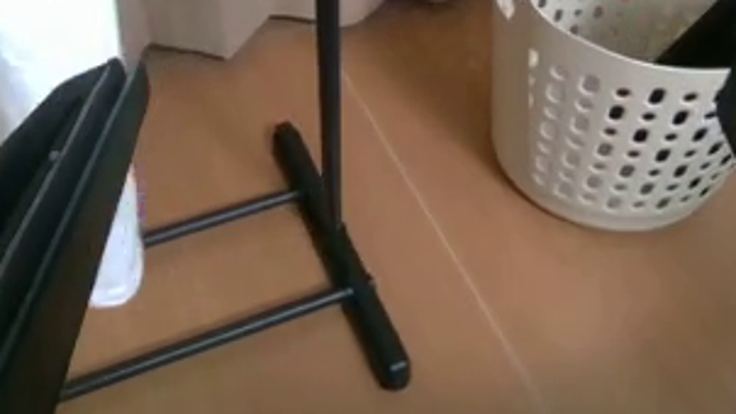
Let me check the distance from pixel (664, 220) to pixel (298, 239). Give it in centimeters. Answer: Around 46.9 cm.
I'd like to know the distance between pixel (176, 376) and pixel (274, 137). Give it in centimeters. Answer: Estimated: 37.2 cm.
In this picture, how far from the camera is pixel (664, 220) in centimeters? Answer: I'd say 103.1 cm.
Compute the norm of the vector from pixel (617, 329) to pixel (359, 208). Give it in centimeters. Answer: Around 35.8 cm, point to point.
